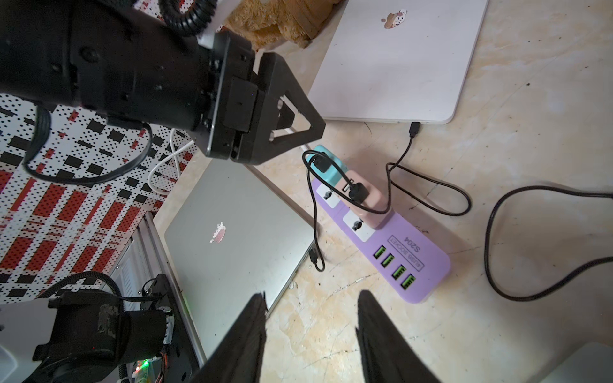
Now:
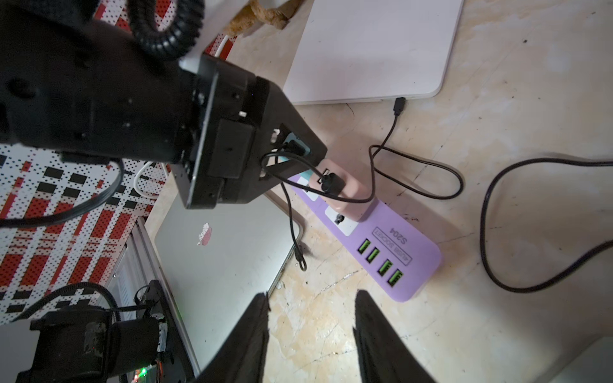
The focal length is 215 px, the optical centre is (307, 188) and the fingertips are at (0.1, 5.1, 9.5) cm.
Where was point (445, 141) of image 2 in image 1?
[455, 164]
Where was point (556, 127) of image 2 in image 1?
[552, 161]
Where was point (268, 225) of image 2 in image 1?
[285, 227]
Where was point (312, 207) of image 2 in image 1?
[330, 213]
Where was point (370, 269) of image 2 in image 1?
[385, 273]
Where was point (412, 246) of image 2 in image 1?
[424, 254]
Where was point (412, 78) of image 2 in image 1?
[427, 106]
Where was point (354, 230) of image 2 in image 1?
[371, 236]
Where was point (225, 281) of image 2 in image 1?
[238, 278]
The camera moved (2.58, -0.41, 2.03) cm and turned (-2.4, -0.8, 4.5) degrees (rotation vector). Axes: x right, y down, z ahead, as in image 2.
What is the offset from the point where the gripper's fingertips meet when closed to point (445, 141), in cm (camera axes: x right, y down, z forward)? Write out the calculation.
In image 1: (455, 164)
Lens distortion: small
Without the rotation = (455, 164) rotated by (2.4, 0.8, -4.5) degrees = (458, 143)
Disparity in x = 458 - 445 = 13 px
Pixels from centre = 458 - 307 = 151 px
Depth = (focal length · move right - pixels from centre · move ahead) / disparity = (215 · 2.58 - 151 · 2.03) / 13 = (554.7 - 306.53) / 13 = 248.17 / 13 = 19.1 cm
Right of the camera ≈ 12.2 cm
Down from the camera ≈ -3.9 cm
Offset = (right, down, depth) - fingertips = (12.2, -3.9, 19.1) - (0.1, 5.1, 9.5) = (12.1, -9.0, 9.6) cm
Is that point where the fingertips would close? no
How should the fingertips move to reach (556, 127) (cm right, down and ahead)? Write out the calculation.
In image 1: (552, 161)
Lens distortion: small
Without the rotation = (552, 161) rotated by (2.4, 0.8, -4.5) degrees = (558, 131)
Disparity in y = 131 - 127 = 4 px, too small to triangulate
Depth ≈ 15.3 cm
Right of the camera ≈ 17.8 cm
Down from the camera ≈ -4.0 cm
Offset = (right, down, depth) - fingertips = (17.8, -4.0, 15.3) - (0.1, 5.1, 9.5) = (17.7, -9.1, 5.8) cm
Is that point where the fingertips would close? no
